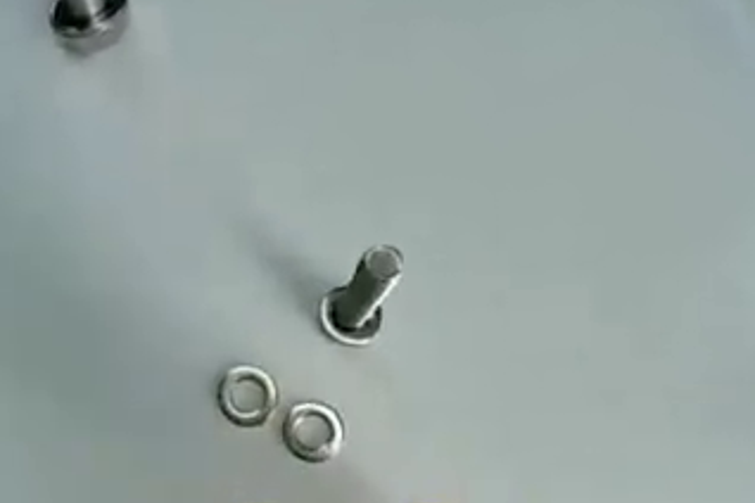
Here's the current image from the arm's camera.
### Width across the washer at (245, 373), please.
about 0.018 m

